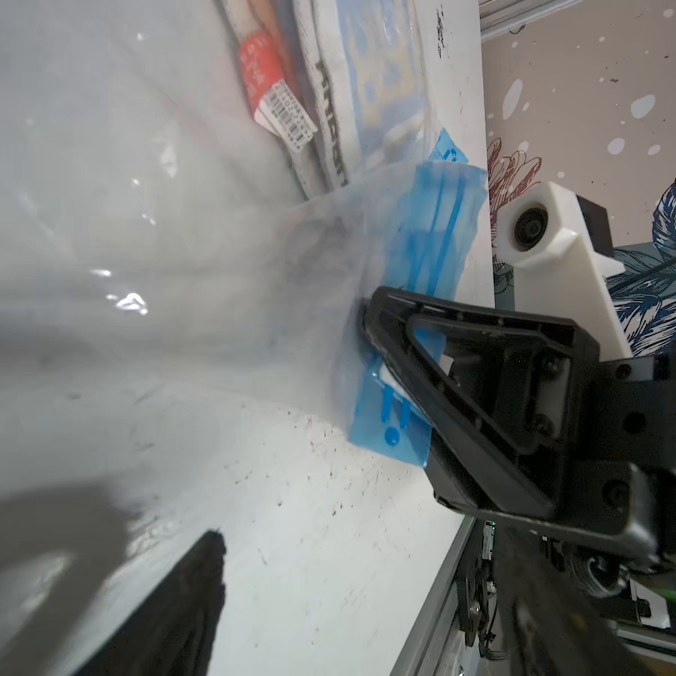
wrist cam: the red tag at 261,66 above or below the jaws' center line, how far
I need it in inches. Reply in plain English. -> To bring the jaws onto the red tag at 261,66 vertically in the wrist view, the gripper should travel 4.2 inches up.
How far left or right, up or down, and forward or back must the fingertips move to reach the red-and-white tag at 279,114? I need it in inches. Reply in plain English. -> Seen from the gripper's frame, the fingertips reach the red-and-white tag at 279,114 by moving 1.2 inches to the left, 3.6 inches up and 3.9 inches forward.
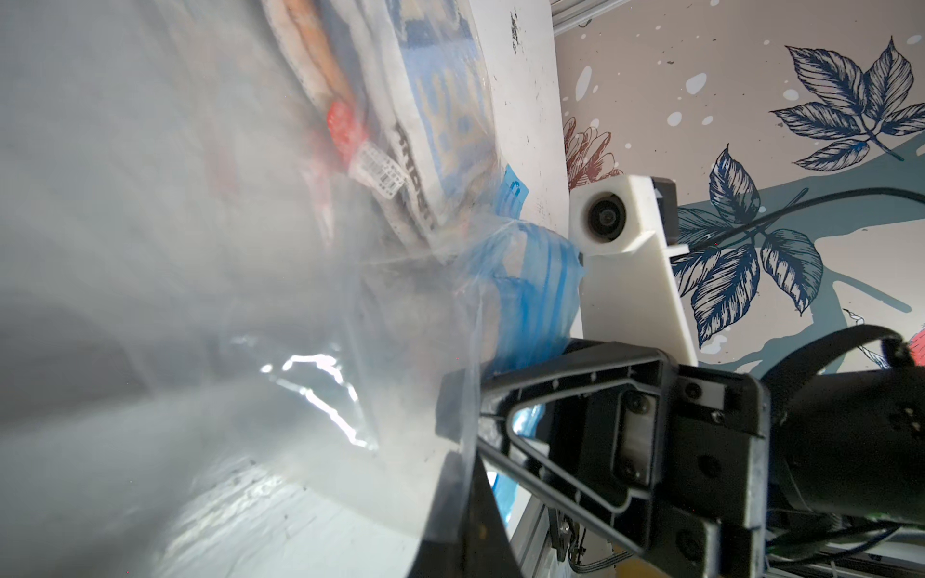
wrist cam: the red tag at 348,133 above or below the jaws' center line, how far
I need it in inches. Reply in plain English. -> To bring the jaws onto the red tag at 348,133 vertically in the wrist view, the gripper should travel 3.1 inches up.
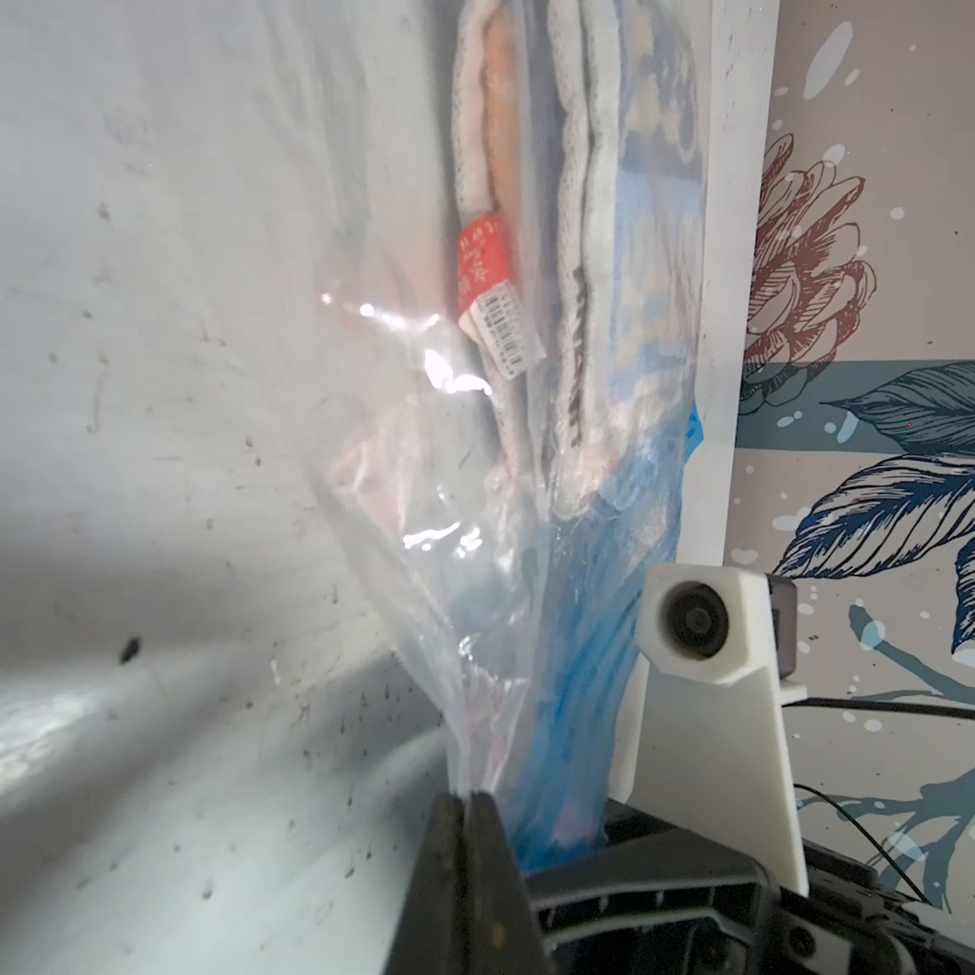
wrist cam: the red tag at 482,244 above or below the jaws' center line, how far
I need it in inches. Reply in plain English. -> To bring the jaws onto the red tag at 482,244 vertically in the wrist view, the gripper should travel 3.0 inches up.
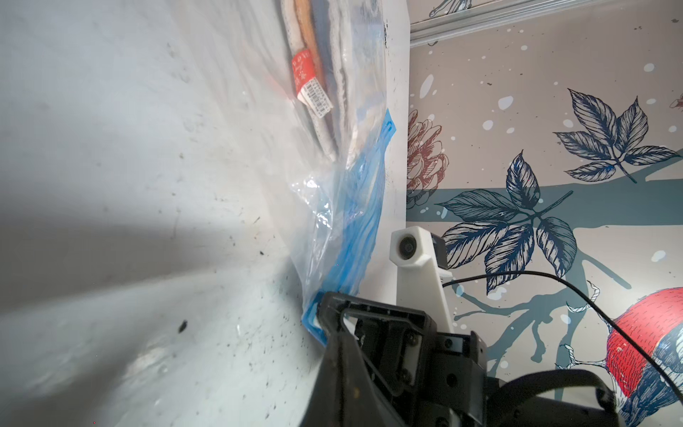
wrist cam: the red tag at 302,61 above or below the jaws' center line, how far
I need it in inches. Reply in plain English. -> To bring the jaws onto the red tag at 302,61 vertically in the wrist view, the gripper should travel 3.8 inches up.
